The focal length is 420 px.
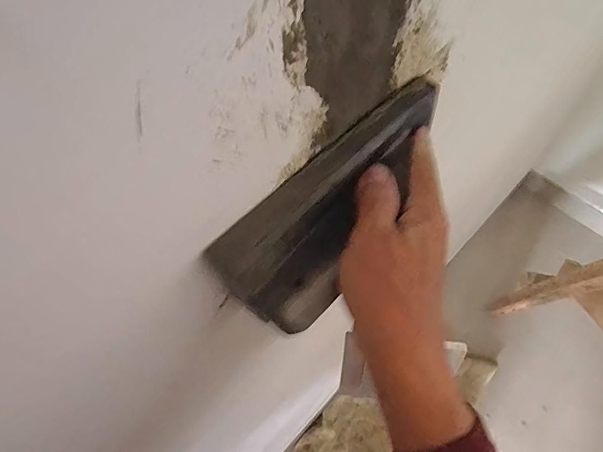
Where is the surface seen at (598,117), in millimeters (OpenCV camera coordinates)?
(889, -327, 1170)

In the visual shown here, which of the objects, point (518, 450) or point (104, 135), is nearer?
point (104, 135)

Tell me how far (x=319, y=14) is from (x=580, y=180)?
4.901 ft

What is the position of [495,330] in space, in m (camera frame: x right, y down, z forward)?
(0.659, 0.354, 1.354)

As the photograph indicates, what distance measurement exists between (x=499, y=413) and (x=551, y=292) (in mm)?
507

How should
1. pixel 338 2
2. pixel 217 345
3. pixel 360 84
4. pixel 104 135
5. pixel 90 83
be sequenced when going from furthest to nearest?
pixel 217 345, pixel 360 84, pixel 338 2, pixel 104 135, pixel 90 83

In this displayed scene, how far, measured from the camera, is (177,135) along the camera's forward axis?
162 millimetres

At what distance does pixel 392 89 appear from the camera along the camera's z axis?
0.270m

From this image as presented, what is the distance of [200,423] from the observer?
1.346ft

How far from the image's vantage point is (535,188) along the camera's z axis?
4.817ft

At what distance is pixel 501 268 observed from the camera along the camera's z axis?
1.504m

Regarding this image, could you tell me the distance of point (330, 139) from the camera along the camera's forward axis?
0.823 ft

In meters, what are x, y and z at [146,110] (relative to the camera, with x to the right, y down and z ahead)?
(-0.051, -0.038, 0.143)

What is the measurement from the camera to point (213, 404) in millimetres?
401

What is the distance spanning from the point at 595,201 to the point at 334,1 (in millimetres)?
1523

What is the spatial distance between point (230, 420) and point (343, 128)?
0.384m

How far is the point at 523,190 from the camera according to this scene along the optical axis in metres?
1.528

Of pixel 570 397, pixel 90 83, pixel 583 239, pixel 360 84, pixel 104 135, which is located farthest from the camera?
pixel 583 239

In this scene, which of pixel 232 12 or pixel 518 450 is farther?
pixel 518 450

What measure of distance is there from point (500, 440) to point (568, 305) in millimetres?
464

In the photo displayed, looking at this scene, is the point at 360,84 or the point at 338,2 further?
the point at 360,84

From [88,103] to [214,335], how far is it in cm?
21.2

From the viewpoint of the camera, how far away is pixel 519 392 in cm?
124.9
